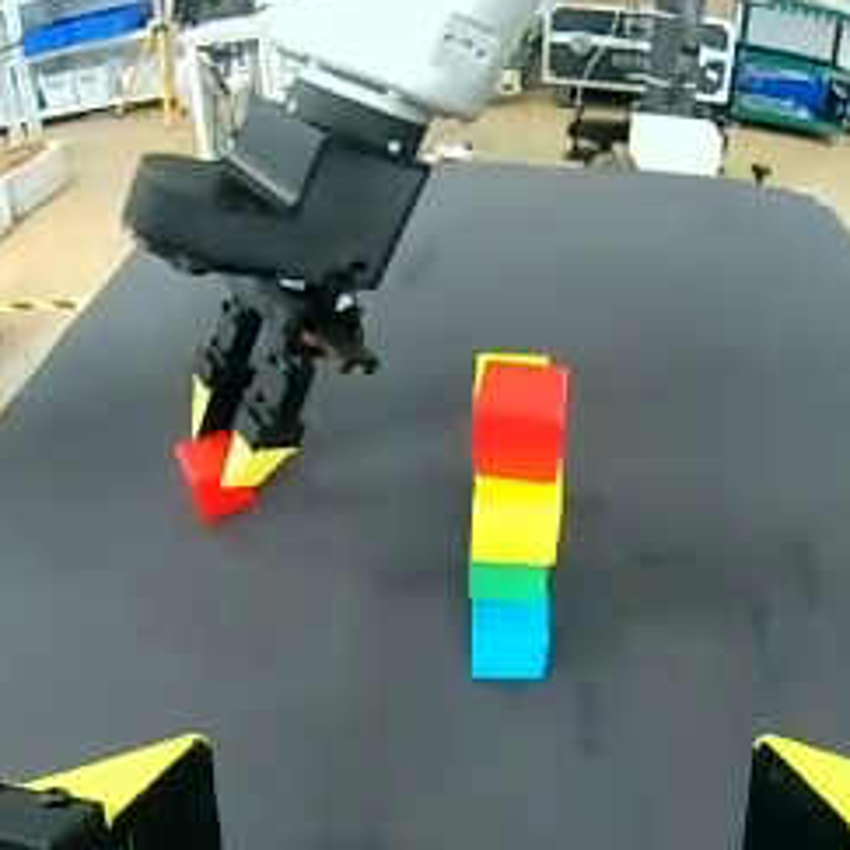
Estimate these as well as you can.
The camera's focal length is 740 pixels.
depth from camera for the red cube at (522, 393)
(Unit: centimetres)
Estimated at 24.7 cm.
Hey, how wide's the red cube at (522, 393), in centimetres?
It's about 3.0 cm across.
